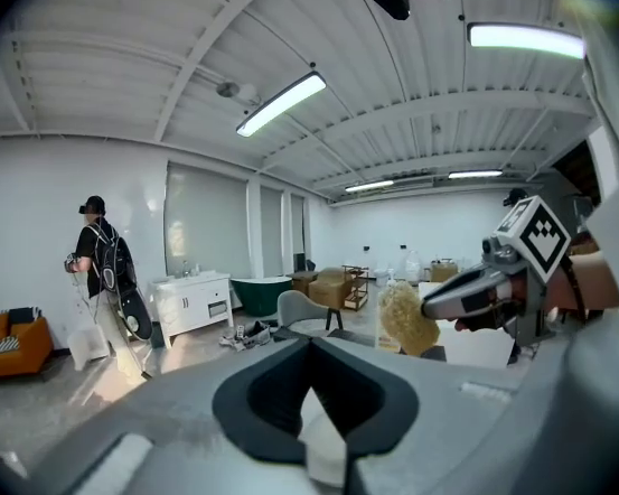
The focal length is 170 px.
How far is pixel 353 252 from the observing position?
15.647 feet

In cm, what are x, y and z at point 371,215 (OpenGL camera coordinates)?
(166.4, 86.7, -440.3)

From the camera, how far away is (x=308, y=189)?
4200 millimetres

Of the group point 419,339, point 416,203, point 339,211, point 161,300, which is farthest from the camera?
point 339,211

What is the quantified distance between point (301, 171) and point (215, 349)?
142.97 inches

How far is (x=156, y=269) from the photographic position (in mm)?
1761

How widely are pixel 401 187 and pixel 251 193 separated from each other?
3.435 m

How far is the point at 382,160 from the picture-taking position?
10.120 feet

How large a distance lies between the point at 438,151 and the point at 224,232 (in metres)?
4.140

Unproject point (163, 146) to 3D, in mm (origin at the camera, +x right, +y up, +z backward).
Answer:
(-2065, 1475, -1756)

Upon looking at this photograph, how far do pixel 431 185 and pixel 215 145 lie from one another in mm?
4392

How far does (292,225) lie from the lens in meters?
4.139

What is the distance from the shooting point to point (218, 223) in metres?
2.639

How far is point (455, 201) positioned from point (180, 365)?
562.4 cm

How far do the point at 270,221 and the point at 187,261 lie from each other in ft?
6.095

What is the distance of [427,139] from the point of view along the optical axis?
2177mm

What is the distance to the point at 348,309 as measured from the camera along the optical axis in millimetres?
2758

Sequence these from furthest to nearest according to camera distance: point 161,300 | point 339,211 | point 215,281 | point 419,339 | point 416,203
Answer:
1. point 339,211
2. point 416,203
3. point 215,281
4. point 161,300
5. point 419,339

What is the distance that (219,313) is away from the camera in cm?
205.3

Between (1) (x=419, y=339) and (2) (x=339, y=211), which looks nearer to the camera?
(1) (x=419, y=339)

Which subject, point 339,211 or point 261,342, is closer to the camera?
point 261,342

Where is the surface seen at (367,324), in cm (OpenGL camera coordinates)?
(84.5, -110.4, -224.6)

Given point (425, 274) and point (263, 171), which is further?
point (425, 274)
